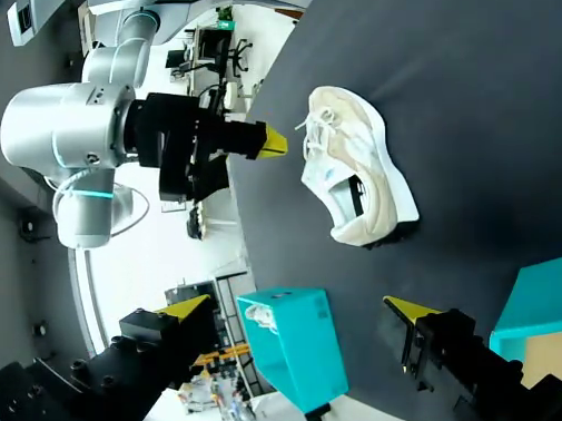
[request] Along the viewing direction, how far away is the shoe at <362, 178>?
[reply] About 28.8 centimeters.
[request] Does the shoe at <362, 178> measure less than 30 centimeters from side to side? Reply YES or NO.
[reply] YES.
